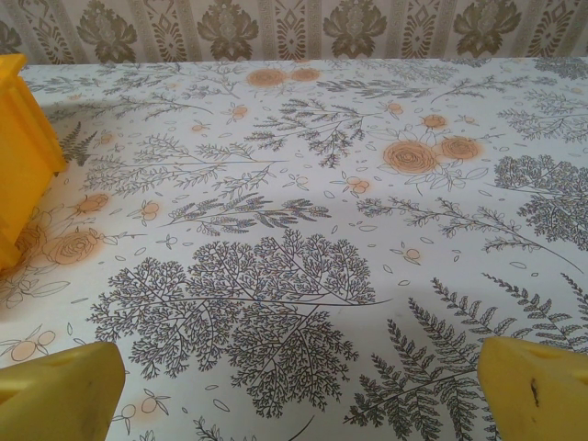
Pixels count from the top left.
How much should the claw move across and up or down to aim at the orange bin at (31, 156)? Left by 187 mm, up by 7 mm
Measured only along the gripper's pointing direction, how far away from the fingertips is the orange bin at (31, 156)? 178 mm
